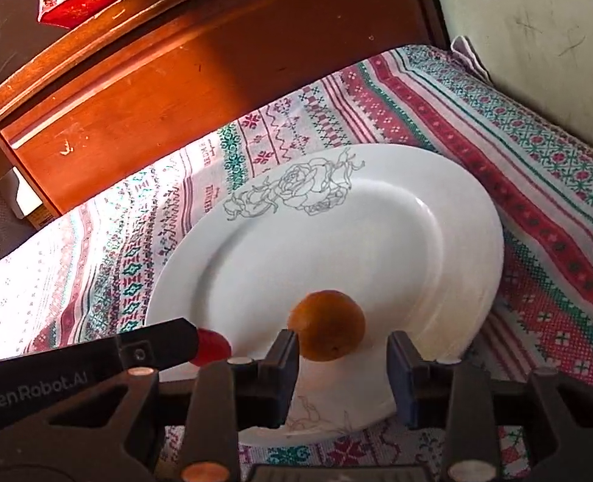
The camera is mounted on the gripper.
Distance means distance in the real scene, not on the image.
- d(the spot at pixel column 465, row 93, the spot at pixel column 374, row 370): 218 millimeters
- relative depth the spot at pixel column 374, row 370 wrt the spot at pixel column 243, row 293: -76 millimeters
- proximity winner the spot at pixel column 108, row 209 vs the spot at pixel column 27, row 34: the spot at pixel column 108, row 209
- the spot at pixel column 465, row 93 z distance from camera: 299 millimeters
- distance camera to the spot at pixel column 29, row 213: 594 millimeters
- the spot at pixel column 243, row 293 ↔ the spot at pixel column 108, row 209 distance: 222 millimeters
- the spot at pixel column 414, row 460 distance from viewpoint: 155 millimeters
